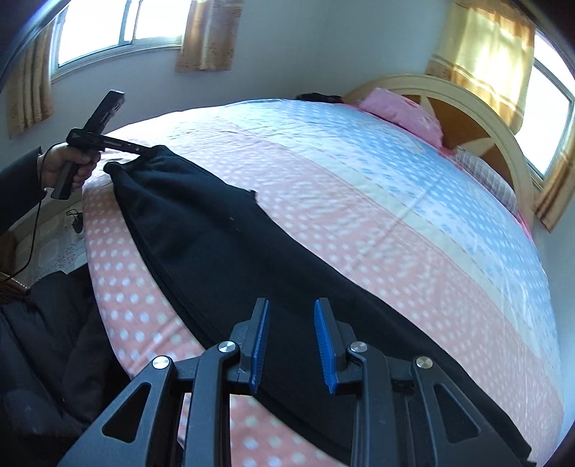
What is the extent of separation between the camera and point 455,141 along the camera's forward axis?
1.199 meters

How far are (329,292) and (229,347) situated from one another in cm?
15.4

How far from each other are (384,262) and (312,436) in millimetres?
232

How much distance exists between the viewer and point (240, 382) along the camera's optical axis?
62 mm

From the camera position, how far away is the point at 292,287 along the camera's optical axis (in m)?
0.217

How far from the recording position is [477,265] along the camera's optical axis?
33.6cm

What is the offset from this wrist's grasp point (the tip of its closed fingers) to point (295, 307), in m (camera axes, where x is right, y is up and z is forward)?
(0.006, -0.021, 0.076)

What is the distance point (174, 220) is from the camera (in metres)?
0.243

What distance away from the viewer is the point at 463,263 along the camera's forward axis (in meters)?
0.328

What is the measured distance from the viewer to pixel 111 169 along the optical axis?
10.87 inches

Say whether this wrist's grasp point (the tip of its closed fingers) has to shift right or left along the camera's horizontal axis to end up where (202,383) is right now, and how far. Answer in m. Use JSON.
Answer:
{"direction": "left", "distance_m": 0.028}

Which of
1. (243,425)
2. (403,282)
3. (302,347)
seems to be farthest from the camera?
(403,282)

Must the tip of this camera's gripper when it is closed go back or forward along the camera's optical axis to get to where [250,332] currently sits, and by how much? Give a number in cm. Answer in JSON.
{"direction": "back", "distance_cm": 4.3}

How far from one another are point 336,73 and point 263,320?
2.292 m

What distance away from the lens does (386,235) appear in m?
0.325

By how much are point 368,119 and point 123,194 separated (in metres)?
1.191

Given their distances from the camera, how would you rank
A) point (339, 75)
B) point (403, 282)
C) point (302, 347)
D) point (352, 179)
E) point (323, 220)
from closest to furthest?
point (302, 347) → point (403, 282) → point (323, 220) → point (352, 179) → point (339, 75)

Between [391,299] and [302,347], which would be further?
[391,299]

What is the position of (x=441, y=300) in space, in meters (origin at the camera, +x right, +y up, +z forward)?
(0.215, -0.075, 0.251)

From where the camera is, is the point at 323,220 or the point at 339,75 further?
the point at 339,75

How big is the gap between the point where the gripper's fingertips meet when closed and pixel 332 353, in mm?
58

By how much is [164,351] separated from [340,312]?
0.552 feet

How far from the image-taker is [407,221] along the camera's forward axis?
371 mm

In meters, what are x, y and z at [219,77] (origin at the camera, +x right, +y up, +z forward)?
(-0.503, 1.236, 1.181)

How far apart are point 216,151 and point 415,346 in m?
0.467

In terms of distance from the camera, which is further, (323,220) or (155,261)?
(323,220)

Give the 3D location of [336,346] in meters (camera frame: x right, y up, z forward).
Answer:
(0.018, -0.038, 0.077)
